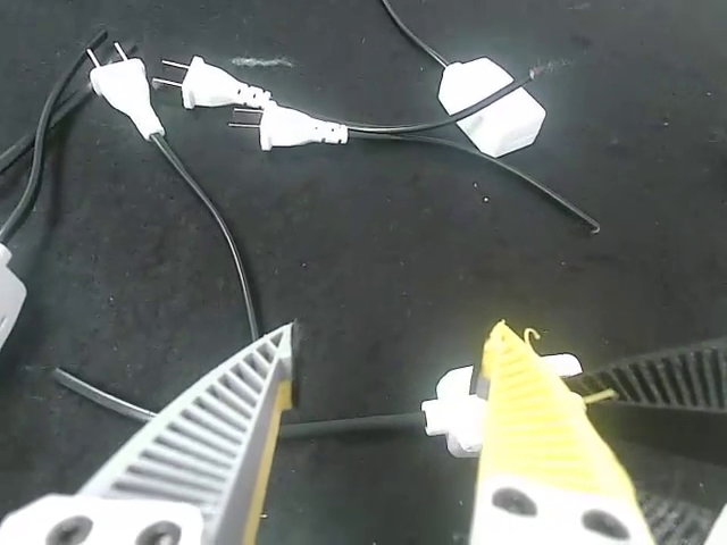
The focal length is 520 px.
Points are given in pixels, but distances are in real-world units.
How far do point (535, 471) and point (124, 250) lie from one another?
0.570 feet

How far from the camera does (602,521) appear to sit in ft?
0.226

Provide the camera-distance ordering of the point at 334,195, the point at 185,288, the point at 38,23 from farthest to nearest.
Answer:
1. the point at 38,23
2. the point at 334,195
3. the point at 185,288

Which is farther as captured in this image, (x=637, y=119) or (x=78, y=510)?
(x=637, y=119)

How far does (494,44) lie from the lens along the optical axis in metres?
0.293

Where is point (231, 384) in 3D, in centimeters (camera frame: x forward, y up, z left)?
(9.8, -2.3, 2.2)

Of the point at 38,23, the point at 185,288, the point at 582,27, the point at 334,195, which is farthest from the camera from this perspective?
the point at 582,27

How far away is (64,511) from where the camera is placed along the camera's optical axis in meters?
0.068

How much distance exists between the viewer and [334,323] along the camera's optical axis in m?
0.198

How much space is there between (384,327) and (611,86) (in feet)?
0.655

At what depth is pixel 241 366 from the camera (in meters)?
0.101

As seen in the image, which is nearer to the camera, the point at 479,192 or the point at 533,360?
the point at 533,360

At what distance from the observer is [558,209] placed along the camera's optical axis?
239mm

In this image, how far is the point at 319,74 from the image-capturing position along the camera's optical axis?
0.867 ft

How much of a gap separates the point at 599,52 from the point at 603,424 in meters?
0.250

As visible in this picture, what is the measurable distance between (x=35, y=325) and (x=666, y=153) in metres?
0.296

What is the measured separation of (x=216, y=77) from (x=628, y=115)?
0.213 metres

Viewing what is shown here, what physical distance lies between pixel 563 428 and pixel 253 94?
0.670 ft

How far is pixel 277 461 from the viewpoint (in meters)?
0.171

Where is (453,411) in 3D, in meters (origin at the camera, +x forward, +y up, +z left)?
(0.172, -0.049, -0.035)

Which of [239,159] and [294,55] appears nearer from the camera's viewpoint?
[239,159]

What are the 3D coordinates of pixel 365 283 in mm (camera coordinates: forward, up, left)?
(208, -8, -6)

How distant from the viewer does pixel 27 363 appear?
0.580 feet
